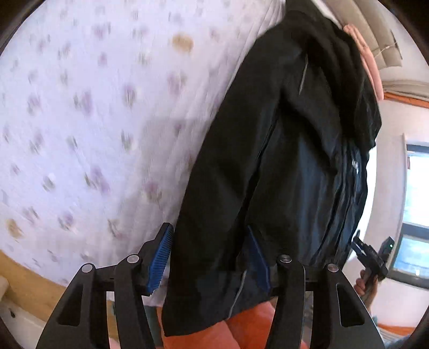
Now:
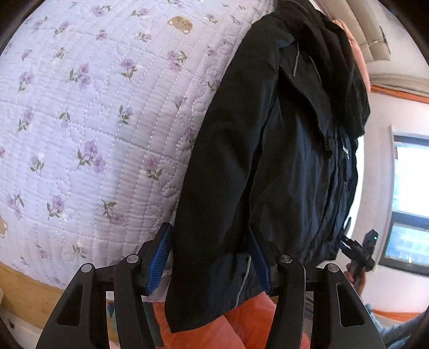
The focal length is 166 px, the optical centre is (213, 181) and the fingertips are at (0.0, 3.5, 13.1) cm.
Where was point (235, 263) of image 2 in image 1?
[229, 278]
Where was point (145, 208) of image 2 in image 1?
[146, 226]
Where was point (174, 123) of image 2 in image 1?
[174, 146]
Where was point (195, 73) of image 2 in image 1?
[196, 95]
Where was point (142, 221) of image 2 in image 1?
[144, 237]
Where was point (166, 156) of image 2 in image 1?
[165, 180]
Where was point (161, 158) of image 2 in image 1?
[161, 183]
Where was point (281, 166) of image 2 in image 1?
[279, 188]
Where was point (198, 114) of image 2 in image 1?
[198, 136]
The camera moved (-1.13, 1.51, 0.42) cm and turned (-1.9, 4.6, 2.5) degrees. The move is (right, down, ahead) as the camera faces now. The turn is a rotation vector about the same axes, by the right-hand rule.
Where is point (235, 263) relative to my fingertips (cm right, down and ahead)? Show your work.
Same point in image 1: (229, 278)
Lens distortion: large, but it has little effect on this depth
With the camera's turn undone = (229, 278) rotated by (1.9, -4.6, -2.5) degrees = (219, 270)
Parallax in x = 219 - 235 = -16 px
Pixels from centre = 219 - 213 = 6 px
Depth = (focal length * move right - pixels from centre * move ahead) / parallax = (166 * (-1.13) - 6 * 0.42) / (-16) = (-187.58 - 2.52) / (-16) = -190.1 / (-16) = 11.9 cm
Right of the camera ≈ 1.7 cm
Down from the camera ≈ 6.4 cm
Offset = (right, down, depth) - fingertips = (1.7, 6.4, 11.9) - (0.0, 3.5, 13.1) = (1.7, 2.9, -1.2) cm
Would closing now pinch that exact spot? no
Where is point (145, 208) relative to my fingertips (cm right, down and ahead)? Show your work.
Same point in image 1: (146, 226)
Lens distortion: too large to triangulate
Estimated depth ≈ 11.1 cm
Right of the camera ≈ -4.9 cm
Down from the camera ≈ 1.9 cm
Offset = (right, down, depth) - fingertips = (-4.9, 1.9, 11.1) - (0.0, 3.5, 13.1) = (-4.9, -1.6, -2.0) cm
Would closing now pinch that exact spot? no
